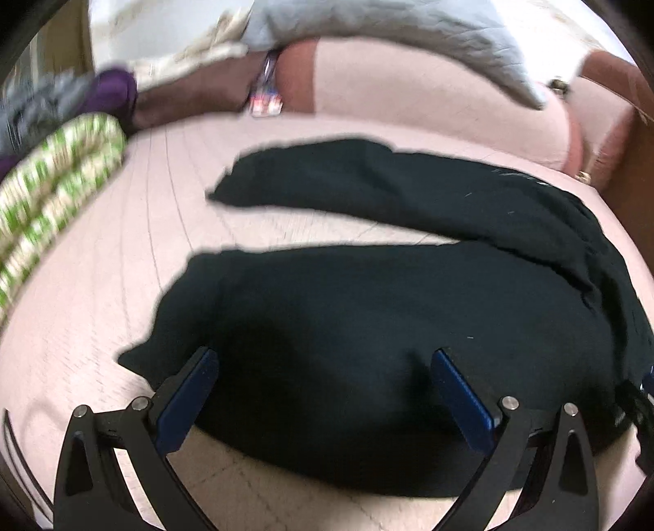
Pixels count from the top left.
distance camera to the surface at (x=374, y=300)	14.4 centimeters
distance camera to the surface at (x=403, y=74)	36.0 centimeters
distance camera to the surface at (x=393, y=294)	14.8 centimeters
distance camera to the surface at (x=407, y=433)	9.8 centimeters
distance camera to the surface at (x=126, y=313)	14.1 centimeters
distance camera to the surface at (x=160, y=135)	37.9 centimeters
